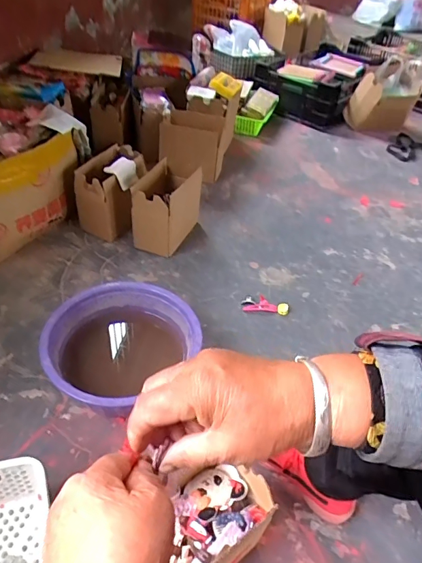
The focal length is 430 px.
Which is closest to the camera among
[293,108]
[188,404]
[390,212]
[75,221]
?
[188,404]

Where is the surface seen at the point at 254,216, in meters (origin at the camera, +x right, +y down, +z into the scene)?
(0.140, -0.208, 1.365)

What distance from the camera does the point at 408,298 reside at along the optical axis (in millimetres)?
1127

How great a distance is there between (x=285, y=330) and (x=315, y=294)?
0.528 feet

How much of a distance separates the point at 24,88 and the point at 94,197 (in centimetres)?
53.3

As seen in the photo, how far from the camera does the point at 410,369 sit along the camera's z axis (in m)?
0.268

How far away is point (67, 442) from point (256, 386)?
626 millimetres

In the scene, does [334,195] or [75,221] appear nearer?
[75,221]

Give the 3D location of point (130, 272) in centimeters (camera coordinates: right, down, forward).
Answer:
(-21.1, -2.4, 111.9)

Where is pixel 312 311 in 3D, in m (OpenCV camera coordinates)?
(0.250, 0.075, 1.057)

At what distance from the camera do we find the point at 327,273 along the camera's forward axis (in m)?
1.181

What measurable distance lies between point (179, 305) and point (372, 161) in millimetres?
1257

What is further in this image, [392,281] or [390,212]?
[390,212]

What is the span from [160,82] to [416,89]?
1.116m

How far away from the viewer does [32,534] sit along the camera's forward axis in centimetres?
64.2

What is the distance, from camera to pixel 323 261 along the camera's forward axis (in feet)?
3.994

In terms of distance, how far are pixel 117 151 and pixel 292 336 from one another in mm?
749

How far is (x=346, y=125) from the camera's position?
2.008m

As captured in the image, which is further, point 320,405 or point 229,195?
point 229,195

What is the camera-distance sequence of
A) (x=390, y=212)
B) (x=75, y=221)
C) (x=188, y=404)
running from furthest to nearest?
(x=390, y=212)
(x=75, y=221)
(x=188, y=404)

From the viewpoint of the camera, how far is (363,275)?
3.846ft

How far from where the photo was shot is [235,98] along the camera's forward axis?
5.373 ft

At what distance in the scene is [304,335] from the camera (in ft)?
3.287
